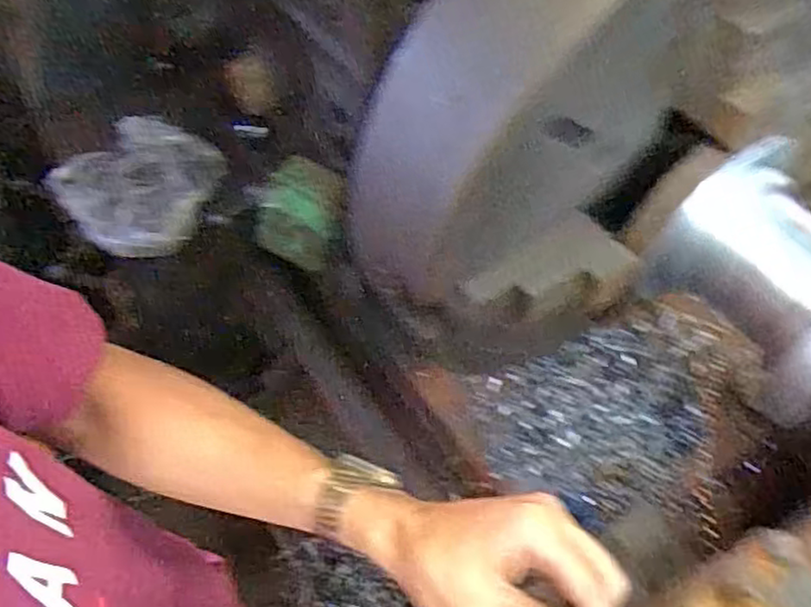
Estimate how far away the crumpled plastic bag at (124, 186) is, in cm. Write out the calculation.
Edges: (81, 235), (209, 142)
Real size ≈ 21.3 cm
Apparent size = √((209 − 81)² + (235 − 142)²) = 158 px
Focal length ≈ 690 px
Depth = focal length × real size / apparent size = 690 × 21.3 / 158 = 93.0 cm
